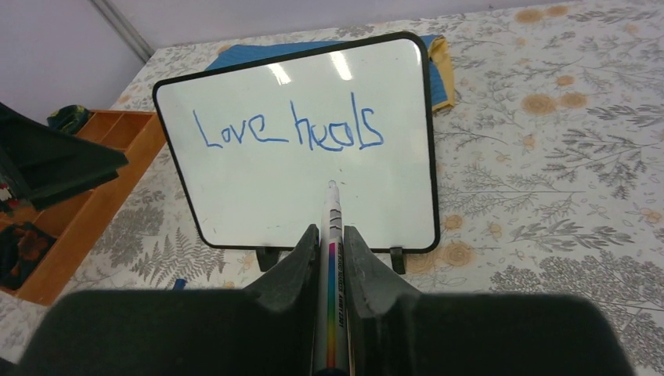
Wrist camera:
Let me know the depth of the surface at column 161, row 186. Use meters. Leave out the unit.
0.564

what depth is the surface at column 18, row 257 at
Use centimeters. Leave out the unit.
46.9

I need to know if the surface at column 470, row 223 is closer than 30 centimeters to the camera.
No

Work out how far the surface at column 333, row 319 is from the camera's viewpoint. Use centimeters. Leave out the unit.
9.3

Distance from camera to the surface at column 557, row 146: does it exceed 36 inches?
No

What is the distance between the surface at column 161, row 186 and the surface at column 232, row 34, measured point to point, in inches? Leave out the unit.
16.4

